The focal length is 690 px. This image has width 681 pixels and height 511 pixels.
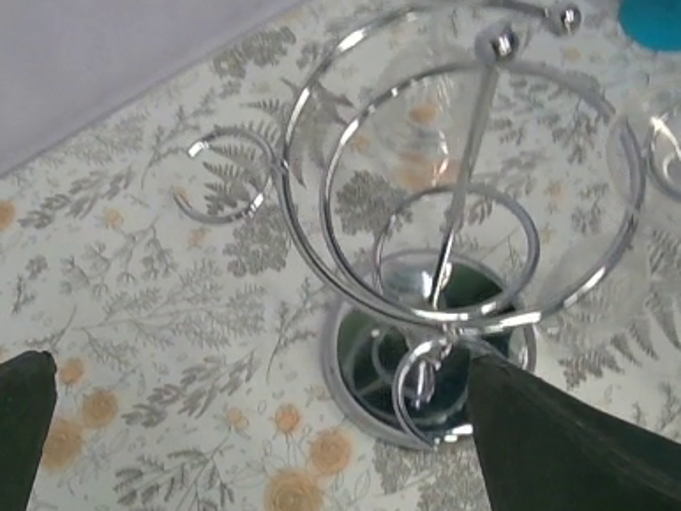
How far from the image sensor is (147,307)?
1.735 ft

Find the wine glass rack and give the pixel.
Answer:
[466,184]

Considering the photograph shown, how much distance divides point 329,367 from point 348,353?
0.057 feet

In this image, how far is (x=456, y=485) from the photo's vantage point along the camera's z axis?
0.463 metres

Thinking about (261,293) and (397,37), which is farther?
(397,37)

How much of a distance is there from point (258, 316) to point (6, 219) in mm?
245

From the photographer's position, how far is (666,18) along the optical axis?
0.598 meters

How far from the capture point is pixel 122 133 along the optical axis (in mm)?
597

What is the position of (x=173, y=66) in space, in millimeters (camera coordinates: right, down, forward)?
(-152, -172, 617)

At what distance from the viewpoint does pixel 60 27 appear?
0.521m

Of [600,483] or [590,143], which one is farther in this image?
[590,143]

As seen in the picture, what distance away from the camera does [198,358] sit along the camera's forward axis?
0.509 metres

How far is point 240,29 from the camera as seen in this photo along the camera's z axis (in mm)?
629

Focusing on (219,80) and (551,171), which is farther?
(219,80)

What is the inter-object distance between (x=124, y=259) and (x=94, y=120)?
0.475 feet

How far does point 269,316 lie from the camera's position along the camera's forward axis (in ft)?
1.703

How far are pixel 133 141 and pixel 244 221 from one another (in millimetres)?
132

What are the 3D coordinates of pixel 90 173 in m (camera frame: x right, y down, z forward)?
(-0.217, -0.071, 0.582)
